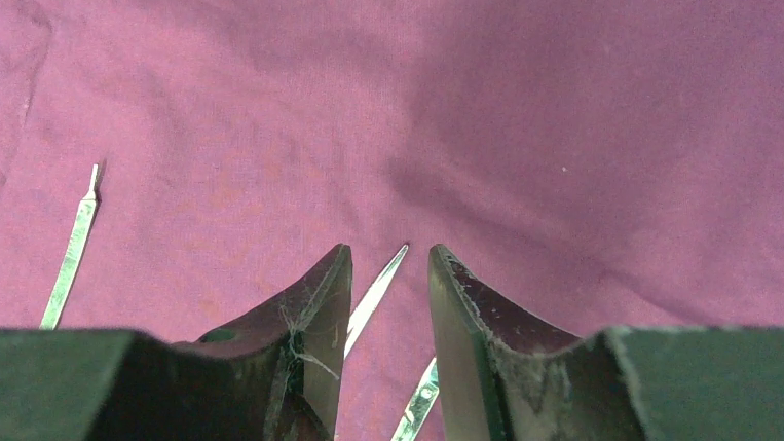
[INFO] the cloth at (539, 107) left/right of gripper: right
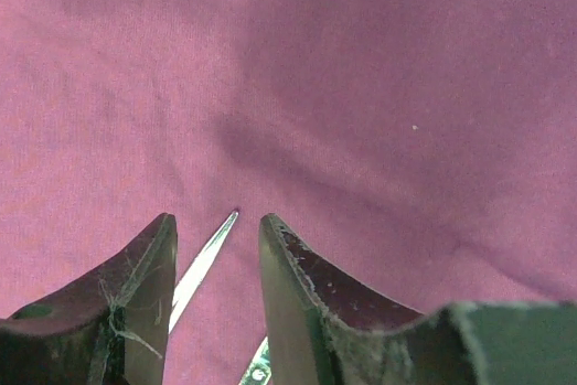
[INFO] the cloth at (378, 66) left/right of gripper: right
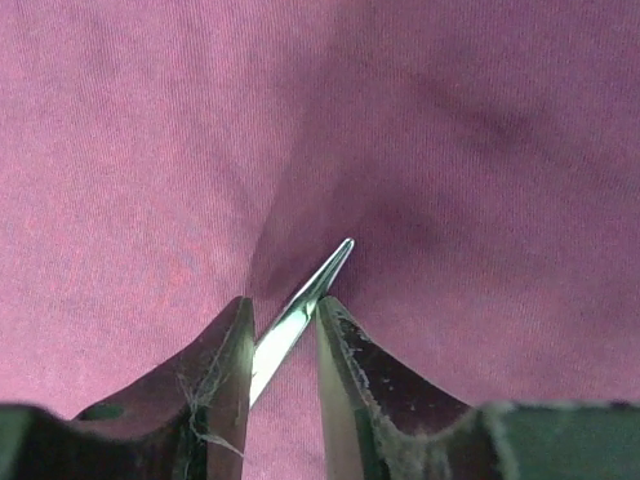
[INFO] the cloth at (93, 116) left/right of gripper: left
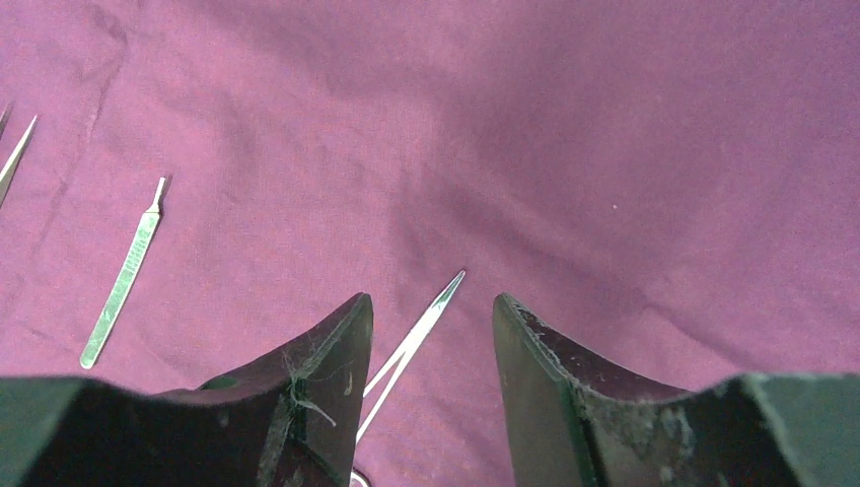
[INFO] the cloth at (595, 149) left/right of gripper: right
